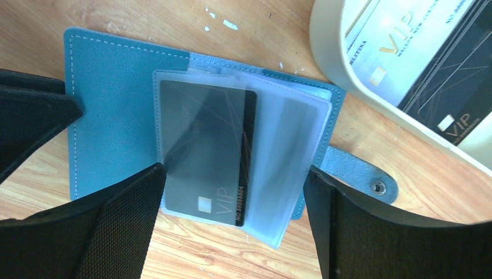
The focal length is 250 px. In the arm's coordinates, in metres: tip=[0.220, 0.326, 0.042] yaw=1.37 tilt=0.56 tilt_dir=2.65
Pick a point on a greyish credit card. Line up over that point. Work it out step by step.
Greyish credit card: at (207, 113)
Spot straight below the gripper: (233, 170)
Error right in the image ~ -0.015 m
Error up in the image ~ 0.037 m
Image right, in the arm's axes = (cos(yaw), sin(yaw)) = (cos(1.37), sin(1.37)) = (0.199, 0.980)
Image up, in the arm's axes = (-sin(yaw), cos(yaw)) = (-0.980, 0.199)
Move = error right * image right + error up * image up = -0.015 * (0.199, 0.980) + 0.037 * (-0.980, 0.199) = (-0.039, -0.007) m
New position = tip + move = (0.220, 0.326) + (-0.039, -0.007) = (0.181, 0.319) m
Distance to move = sqrt((-0.039)**2 + (-0.007)**2) = 0.040 m
Lined up to begin with (within 0.02 m)? 0.040 >= 0.02, so no
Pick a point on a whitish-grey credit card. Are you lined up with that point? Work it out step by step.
Whitish-grey credit card: at (409, 25)
Spot straight below the gripper: (233, 170)
Error right in the image ~ 0.111 m
Error up in the image ~ 0.083 m
Image right, in the arm's axes = (cos(yaw), sin(yaw)) = (cos(1.37), sin(1.37)) = (0.199, 0.980)
Image up, in the arm's axes = (-sin(yaw), cos(yaw)) = (-0.980, 0.199)
Move = error right * image right + error up * image up = 0.111 * (0.199, 0.980) + 0.083 * (-0.980, 0.199) = (-0.059, 0.125) m
New position = tip + move = (0.220, 0.326) + (-0.059, 0.125) = (0.161, 0.451) m
Distance to move = sqrt((-0.059)**2 + 0.125**2) = 0.138 m
Lined up (within 0.02 m)? 0.138 >= 0.02, so no
